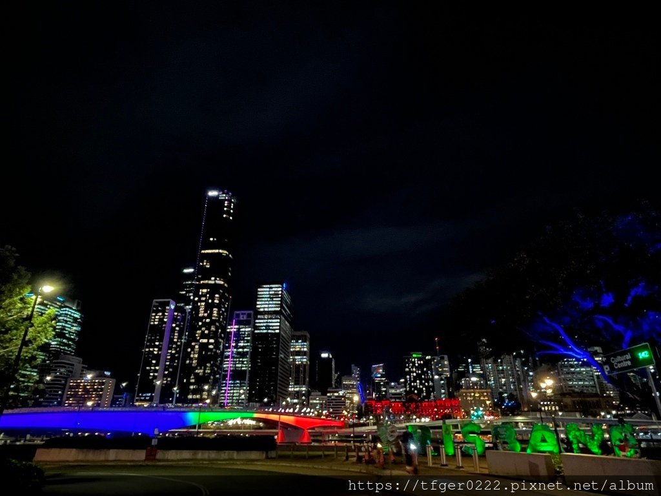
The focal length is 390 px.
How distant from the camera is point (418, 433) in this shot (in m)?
26.3

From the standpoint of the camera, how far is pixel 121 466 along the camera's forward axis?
2488cm

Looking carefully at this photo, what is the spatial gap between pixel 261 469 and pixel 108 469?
8.97 meters

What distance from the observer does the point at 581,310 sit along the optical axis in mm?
25438

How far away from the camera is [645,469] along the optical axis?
10562mm

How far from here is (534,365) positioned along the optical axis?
113ft

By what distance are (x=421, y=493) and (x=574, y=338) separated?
2109cm

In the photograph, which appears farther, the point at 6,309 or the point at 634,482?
the point at 6,309

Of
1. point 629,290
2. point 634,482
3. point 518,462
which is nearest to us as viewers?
point 634,482

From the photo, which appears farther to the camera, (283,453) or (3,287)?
(283,453)

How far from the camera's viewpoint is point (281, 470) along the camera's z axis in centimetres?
2198

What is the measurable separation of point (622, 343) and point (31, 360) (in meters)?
35.8

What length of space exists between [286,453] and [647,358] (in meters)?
31.0

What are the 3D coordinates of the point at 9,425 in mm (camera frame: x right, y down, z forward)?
(-60210, 33342, 72500)

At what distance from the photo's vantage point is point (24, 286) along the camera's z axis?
19844 mm

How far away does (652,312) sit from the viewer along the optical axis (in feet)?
77.0

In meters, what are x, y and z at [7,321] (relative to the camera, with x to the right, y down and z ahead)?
(-16.74, 3.83, 20.03)

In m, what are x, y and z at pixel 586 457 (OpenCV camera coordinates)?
(8.28, 6.78, 12.52)

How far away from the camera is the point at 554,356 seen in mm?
32281

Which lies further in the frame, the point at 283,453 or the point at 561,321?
the point at 283,453

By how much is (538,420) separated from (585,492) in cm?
7025

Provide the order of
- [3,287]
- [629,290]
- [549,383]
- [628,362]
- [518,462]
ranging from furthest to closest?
1. [549,383]
2. [629,290]
3. [3,287]
4. [518,462]
5. [628,362]

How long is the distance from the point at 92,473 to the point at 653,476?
2438 centimetres
